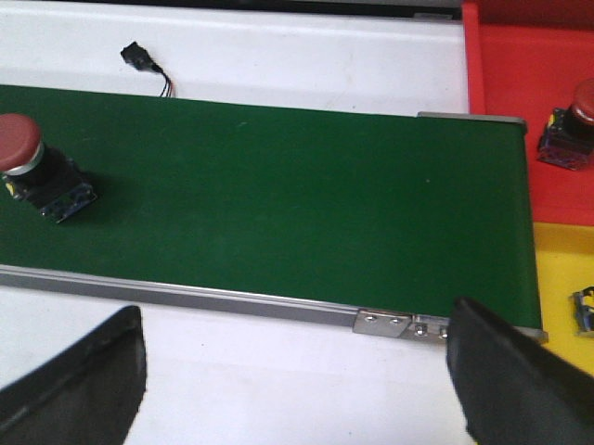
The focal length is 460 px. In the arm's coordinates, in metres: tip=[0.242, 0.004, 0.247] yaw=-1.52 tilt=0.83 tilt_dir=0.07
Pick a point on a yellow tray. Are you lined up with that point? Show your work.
Yellow tray: at (566, 278)
Spot straight below the gripper: (313, 406)
Error right in the picture ≈ 0.195 m
Error up in the picture ≈ 0.086 m
Picture right, in the arm's axes = (cos(yaw), sin(yaw)) = (cos(-1.52), sin(-1.52)) = (0.051, -0.999)
Picture up, in the arm's axes = (-sin(yaw), cos(yaw)) = (0.999, 0.051)
Move = error right × picture right + error up × picture up = 0.195 × (0.051, -0.999) + 0.086 × (0.999, 0.051) = (0.096, -0.190) m
New position = tip + move = (0.242, 0.004) + (0.096, -0.190) = (0.338, -0.186) m
Distance to move = √(0.096² + (-0.190)²) = 0.213 m
Lined up (within 0.02 m)? 0.213 ≥ 0.02, so no
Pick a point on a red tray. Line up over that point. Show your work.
Red tray: at (529, 74)
Spot straight below the gripper: (313, 406)
Error right in the picture ≈ 0.212 m
Error up in the picture ≈ 0.284 m
Picture right, in the arm's axes = (cos(yaw), sin(yaw)) = (cos(-1.52), sin(-1.52)) = (0.051, -0.999)
Picture up, in the arm's axes = (-sin(yaw), cos(yaw)) = (0.999, 0.051)
Move = error right × picture right + error up × picture up = 0.212 × (0.051, -0.999) + 0.284 × (0.999, 0.051) = (0.295, -0.197) m
New position = tip + move = (0.242, 0.004) + (0.295, -0.197) = (0.537, -0.193) m
Distance to move = √(0.295² + (-0.197)²) = 0.355 m
Lined up to begin with (within 0.02 m)? 0.355 ≥ 0.02, so no
